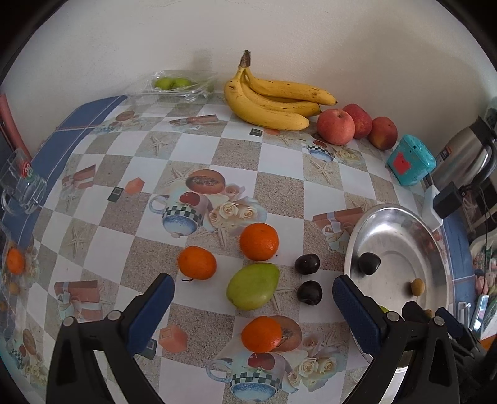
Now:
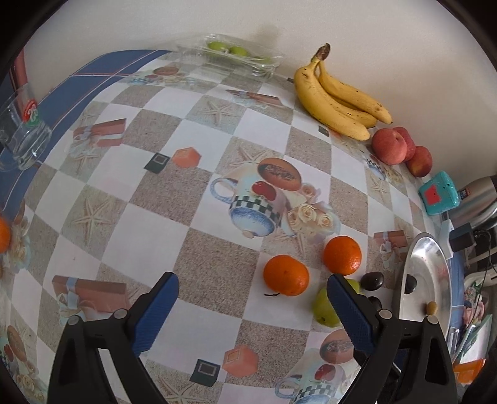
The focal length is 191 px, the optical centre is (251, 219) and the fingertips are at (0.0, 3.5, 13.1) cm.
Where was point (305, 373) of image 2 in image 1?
[236, 358]
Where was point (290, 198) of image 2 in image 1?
[213, 200]
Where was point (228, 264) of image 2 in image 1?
[160, 260]
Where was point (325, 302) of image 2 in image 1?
[231, 285]
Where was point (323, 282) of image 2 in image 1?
[242, 269]
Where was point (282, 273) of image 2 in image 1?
[183, 259]
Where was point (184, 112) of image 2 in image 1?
[133, 151]
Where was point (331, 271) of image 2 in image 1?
[250, 258]
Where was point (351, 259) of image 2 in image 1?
[263, 243]
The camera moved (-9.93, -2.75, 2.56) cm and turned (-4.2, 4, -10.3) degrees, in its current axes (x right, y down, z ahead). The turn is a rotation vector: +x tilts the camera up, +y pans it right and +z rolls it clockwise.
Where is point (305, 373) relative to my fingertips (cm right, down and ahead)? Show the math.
In image 1: (236, 358)
Lens distortion: too large to triangulate
Depth by eye ≈ 13.1 cm
Right of the camera ≈ 5.0 cm
Down from the camera ≈ 14.6 cm
Offset = (right, down, depth) − fingertips = (5.0, 14.6, 13.1) − (0.0, 3.5, 13.1) = (5.0, 11.1, 0.0) cm
If I closed now, would that point be between the fingertips? no
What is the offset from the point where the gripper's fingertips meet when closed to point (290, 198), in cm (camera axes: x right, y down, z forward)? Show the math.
In image 1: (213, 200)
Lens distortion: small
Without the rotation = (213, 200) rotated by (4.2, -4, 10.3) degrees = (204, 177)
Shift in x = 204 − 290 = -86 px
Pixels from centre = 204 − 251 = -47 px
Depth = (focal length × move right − pixels from centre × move ahead) ÷ shift = (191 × (-9.93) − (-47) × 2.56) ÷ (-86) = (-1896.63 − (-120.32)) ÷ (-86) = -1776.31 ÷ (-86) = 20.7 cm
Right of the camera = (x − centre x) × depth ÷ focal length = (290 − 251) × 20.7 ÷ 191 = 4.2 cm
Down from the camera = (y − centre y) × depth ÷ focal length = (198 − 219) × 20.7 ÷ 191 = -2.3 cm
Offset = (right, down, depth) − fingertips = (4.2, -2.3, 20.7) − (0.0, 3.5, 13.1) = (4.2, -5.8, 7.6) cm
If I closed now, would that point be between the fingertips? no
